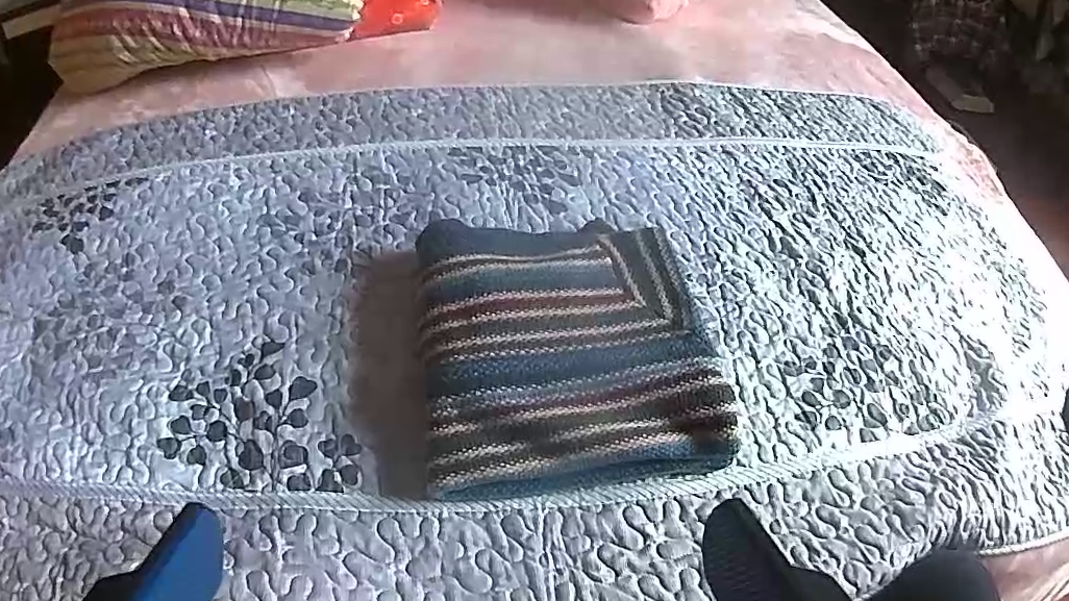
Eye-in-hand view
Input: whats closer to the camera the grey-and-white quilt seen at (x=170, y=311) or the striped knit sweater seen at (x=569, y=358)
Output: striped knit sweater
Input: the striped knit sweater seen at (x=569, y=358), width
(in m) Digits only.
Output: 0.252
